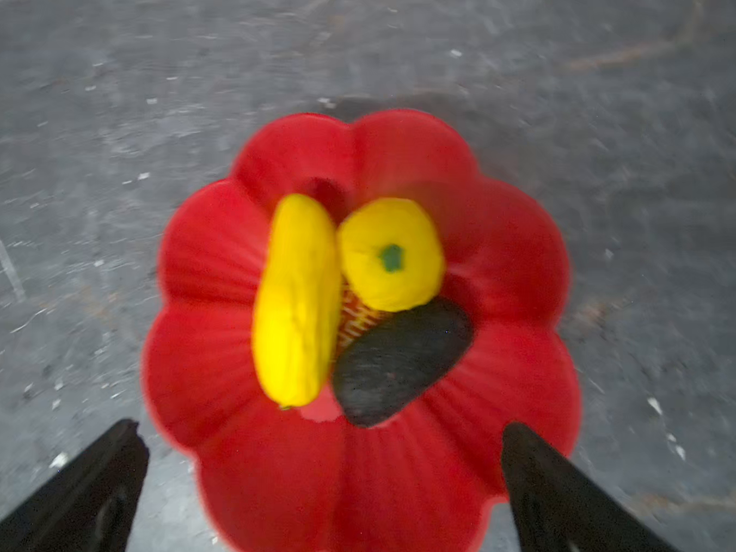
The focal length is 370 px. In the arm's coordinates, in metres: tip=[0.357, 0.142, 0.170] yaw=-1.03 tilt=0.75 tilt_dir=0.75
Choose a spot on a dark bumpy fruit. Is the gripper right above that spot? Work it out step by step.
Dark bumpy fruit: at (393, 363)
Where the gripper would land: (363, 380)
Offset right in the image: about 0.017 m
Offset up in the image: about 0.009 m
Image right, in the arm's axes = (cos(yaw), sin(yaw)) = (cos(-1.03), sin(-1.03)) = (0.515, -0.857)
Image up, in the arm's axes = (-sin(yaw), cos(yaw)) = (0.857, 0.515)
Move = offset right * image right + offset up * image up = 0.017 * (0.515, -0.857) + 0.009 * (0.857, 0.515) = (0.016, -0.010) m
Goal = tip + move = (0.357, 0.142) + (0.016, -0.010) = (0.373, 0.132) m
Distance to move = sqrt(0.016^2 + (-0.010)^2) = 0.019 m
Lined up (within 0.02 m)? 0.019 < 0.02, so yes
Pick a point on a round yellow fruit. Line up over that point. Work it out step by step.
Round yellow fruit: at (393, 259)
Where the gripper would land: (363, 380)
Offset right in the image: about 0.019 m
Offset up in the image: about 0.060 m
Image right, in the arm's axes = (cos(yaw), sin(yaw)) = (cos(-1.03), sin(-1.03)) = (0.515, -0.857)
Image up, in the arm's axes = (-sin(yaw), cos(yaw)) = (0.857, 0.515)
Move = offset right * image right + offset up * image up = 0.019 * (0.515, -0.857) + 0.060 * (0.857, 0.515) = (0.061, 0.015) m
Goal = tip + move = (0.357, 0.142) + (0.061, 0.015) = (0.418, 0.157) m
Distance to move = sqrt(0.061^2 + 0.015^2) = 0.063 m
Already lined up (within 0.02 m)? 0.063 >= 0.02, so no
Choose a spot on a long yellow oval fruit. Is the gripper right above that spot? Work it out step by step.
Long yellow oval fruit: at (298, 293)
Where the gripper would land: (363, 380)
Offset right in the image: about -0.035 m
Offset up in the image: about 0.044 m
Image right, in the arm's axes = (cos(yaw), sin(yaw)) = (cos(-1.03), sin(-1.03)) = (0.515, -0.857)
Image up, in the arm's axes = (-sin(yaw), cos(yaw)) = (0.857, 0.515)
Move = offset right * image right + offset up * image up = -0.035 * (0.515, -0.857) + 0.044 * (0.857, 0.515) = (0.020, 0.053) m
Goal = tip + move = (0.357, 0.142) + (0.020, 0.053) = (0.377, 0.195) m
Distance to move = sqrt(0.020^2 + 0.053^2) = 0.057 m
Lined up (within 0.02 m)? 0.057 >= 0.02, so no
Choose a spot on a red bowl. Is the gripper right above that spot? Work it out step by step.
Red bowl: at (309, 485)
Where the gripper would land: (363, 380)
Offset right in the image: about -0.035 m
Offset up in the image: about -0.057 m
Image right, in the arm's axes = (cos(yaw), sin(yaw)) = (cos(-1.03), sin(-1.03)) = (0.515, -0.857)
Image up, in the arm's axes = (-sin(yaw), cos(yaw)) = (0.857, 0.515)
Move = offset right * image right + offset up * image up = -0.035 * (0.515, -0.857) + (-0.057) * (0.857, 0.515) = (-0.067, 0.001) m
Goal = tip + move = (0.357, 0.142) + (-0.067, 0.001) = (0.290, 0.143) m
Distance to move = sqrt((-0.067)^2 + 0.001^2) = 0.067 m
Lined up (within 0.02 m)? 0.067 >= 0.02, so no
